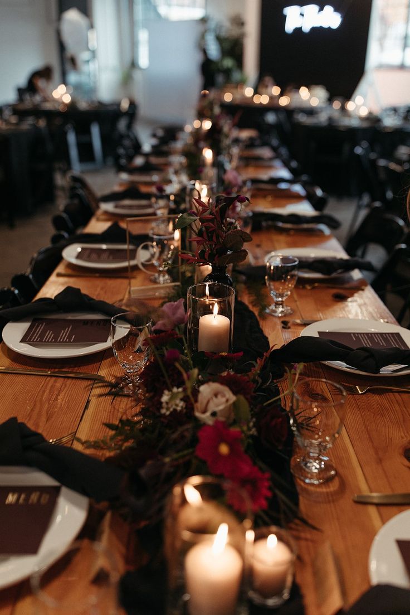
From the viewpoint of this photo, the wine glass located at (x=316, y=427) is 57.4 in away.
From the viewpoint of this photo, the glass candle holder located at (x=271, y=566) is 46.1 in away.
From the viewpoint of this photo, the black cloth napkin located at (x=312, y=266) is 90.6 in away.
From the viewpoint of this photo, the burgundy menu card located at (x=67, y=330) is 74.2 in away.
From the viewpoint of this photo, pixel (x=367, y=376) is 69.3 in away.
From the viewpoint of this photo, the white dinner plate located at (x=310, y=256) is 97.5 in away.
